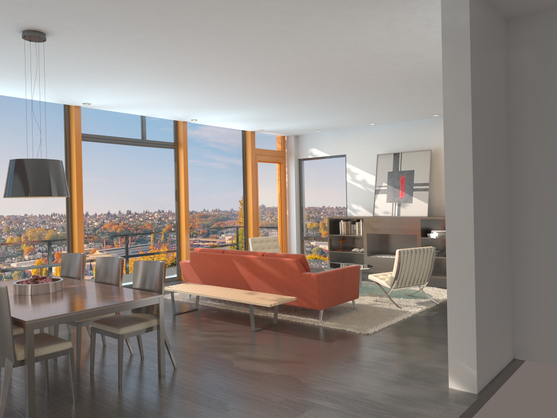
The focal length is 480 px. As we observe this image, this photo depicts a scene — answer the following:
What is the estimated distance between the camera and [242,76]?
20.5ft

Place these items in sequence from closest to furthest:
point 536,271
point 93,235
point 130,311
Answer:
point 536,271 → point 130,311 → point 93,235

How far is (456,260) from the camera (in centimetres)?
378

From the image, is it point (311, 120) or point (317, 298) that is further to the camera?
point (311, 120)

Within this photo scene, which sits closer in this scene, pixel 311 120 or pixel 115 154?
pixel 115 154

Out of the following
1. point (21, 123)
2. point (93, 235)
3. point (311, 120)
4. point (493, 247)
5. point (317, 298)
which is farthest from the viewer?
point (311, 120)

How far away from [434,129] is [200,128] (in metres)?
4.81

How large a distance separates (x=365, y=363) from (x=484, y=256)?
1.47m

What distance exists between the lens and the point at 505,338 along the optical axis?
4290 millimetres

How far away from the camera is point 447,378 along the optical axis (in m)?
4.03

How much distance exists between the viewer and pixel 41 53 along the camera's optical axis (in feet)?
16.8

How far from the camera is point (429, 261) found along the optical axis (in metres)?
6.85

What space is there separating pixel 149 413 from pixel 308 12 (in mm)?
3465

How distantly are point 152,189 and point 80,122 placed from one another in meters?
1.86

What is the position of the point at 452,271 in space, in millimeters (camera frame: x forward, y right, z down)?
(3800, 1373, 524)

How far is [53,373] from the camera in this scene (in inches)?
172

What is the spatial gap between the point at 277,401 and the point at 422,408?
3.48ft

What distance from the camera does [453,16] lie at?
12.3 feet

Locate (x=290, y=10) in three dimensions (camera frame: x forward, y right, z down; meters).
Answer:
(4.13, 0.10, -1.67)

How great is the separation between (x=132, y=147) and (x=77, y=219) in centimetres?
176

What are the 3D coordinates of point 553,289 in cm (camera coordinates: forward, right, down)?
(428, 244, 75)

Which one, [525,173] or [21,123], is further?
[21,123]

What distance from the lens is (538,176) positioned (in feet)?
14.2
